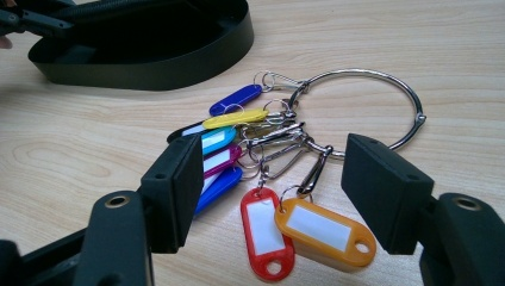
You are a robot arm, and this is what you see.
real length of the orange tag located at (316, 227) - 0.05 m
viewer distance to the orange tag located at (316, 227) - 0.12 m
